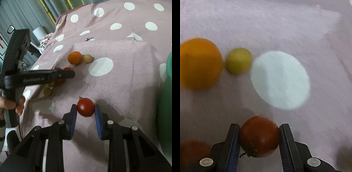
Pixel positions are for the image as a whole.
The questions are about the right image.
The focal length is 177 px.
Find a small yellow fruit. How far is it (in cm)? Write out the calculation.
Pixel: (239, 61)
Edges: (238, 48), (238, 74)
Span in pixels = 74 − 48 = 26 px
Actual span ≈ 2.6 cm
Depth = focal length × actual span ÷ span in pixels = 177 × 2.6 ÷ 26 = 17.7 cm
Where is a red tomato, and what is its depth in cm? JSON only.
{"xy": [259, 140], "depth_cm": 10.7}
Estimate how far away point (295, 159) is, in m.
0.082
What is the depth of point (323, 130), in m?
0.171
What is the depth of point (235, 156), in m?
0.094
